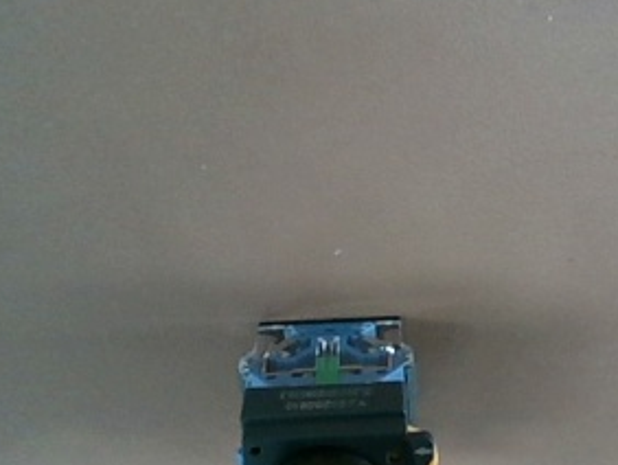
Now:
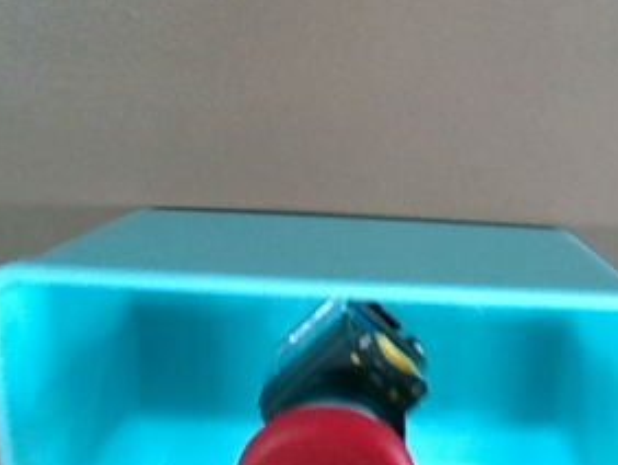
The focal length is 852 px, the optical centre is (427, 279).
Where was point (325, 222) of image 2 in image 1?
out of view
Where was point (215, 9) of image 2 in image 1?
out of view
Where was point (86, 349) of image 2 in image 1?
out of view
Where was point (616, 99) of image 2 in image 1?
out of view
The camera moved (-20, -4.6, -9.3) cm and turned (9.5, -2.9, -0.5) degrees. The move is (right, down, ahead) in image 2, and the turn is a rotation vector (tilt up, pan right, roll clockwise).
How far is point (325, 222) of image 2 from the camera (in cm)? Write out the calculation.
Match in image 1: out of view, so can't triangulate
Estimated depth ≈ 23.6 cm
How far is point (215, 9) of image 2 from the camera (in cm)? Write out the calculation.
Match in image 1: out of view, so can't triangulate
Estimated depth ≈ 21.9 cm
